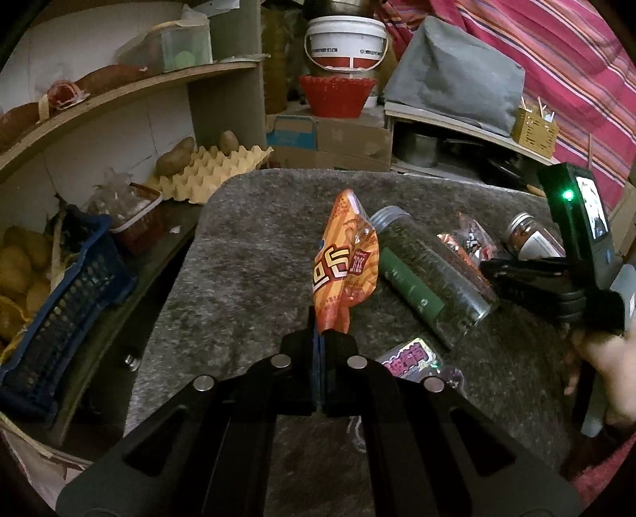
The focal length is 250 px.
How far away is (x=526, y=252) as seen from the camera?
21.3 centimetres

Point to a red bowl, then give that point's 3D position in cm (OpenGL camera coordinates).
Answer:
(338, 96), at (5.7, 43.8, -58.1)

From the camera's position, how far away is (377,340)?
17.7cm

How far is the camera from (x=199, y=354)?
163 millimetres

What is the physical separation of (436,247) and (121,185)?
1.705ft

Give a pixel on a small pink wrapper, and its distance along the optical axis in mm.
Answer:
(410, 354), 160 mm

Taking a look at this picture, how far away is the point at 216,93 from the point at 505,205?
762mm

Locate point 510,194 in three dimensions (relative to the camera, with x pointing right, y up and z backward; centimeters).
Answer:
(36.8, 11.3, -35.4)

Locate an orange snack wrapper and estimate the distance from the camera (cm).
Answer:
(344, 265), 11.2 cm

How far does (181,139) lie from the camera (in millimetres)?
617

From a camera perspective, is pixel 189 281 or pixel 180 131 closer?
pixel 189 281

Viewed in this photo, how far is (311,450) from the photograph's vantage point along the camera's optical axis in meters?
0.117

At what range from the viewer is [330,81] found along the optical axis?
0.549m

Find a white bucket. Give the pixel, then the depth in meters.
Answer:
[346,44], 0.602 meters

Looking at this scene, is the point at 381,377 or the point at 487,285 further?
the point at 487,285

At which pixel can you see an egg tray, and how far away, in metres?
[207,171], 0.546 metres

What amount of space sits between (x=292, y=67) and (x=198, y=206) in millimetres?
686

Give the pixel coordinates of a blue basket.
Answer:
[60, 314]

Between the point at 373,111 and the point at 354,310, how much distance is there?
2.450 ft

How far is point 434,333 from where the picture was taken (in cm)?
17.9

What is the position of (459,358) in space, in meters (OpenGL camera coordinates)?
(0.114, -0.084, -0.161)

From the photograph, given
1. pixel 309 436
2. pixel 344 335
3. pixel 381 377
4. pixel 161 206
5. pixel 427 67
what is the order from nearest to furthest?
1. pixel 381 377
2. pixel 344 335
3. pixel 309 436
4. pixel 161 206
5. pixel 427 67

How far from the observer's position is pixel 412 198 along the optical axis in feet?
1.033
